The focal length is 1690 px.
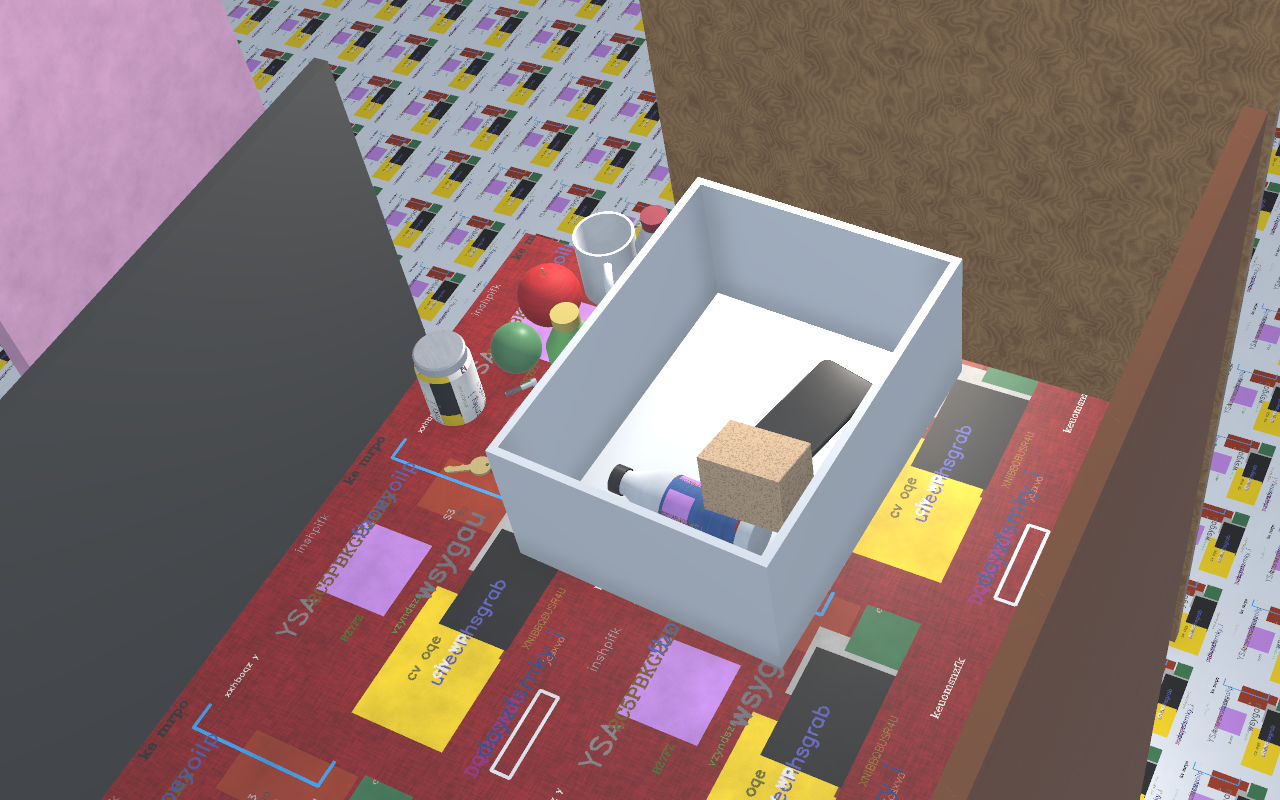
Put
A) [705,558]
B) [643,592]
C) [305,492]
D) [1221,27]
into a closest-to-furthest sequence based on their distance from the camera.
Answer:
[705,558]
[643,592]
[1221,27]
[305,492]

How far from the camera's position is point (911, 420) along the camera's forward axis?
1678mm

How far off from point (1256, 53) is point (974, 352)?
66.6cm

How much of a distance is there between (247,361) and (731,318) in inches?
22.79

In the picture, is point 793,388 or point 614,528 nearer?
point 614,528

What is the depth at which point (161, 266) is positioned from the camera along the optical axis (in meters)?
1.809

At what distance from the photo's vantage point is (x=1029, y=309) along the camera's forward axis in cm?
218.8

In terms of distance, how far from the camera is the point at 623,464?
1.757 metres

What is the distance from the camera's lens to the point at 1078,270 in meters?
2.091

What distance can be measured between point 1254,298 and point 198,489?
192.5cm

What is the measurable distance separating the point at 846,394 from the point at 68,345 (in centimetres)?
80.1

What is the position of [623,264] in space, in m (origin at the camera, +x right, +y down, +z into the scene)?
(-0.018, -0.149, 1.862)

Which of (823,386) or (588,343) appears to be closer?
(588,343)

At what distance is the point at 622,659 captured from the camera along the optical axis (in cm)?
161.2

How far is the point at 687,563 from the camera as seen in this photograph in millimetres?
1526

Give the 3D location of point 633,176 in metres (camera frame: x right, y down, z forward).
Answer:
(-0.013, -0.454, 3.428)

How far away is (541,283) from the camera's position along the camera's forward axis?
1854 mm
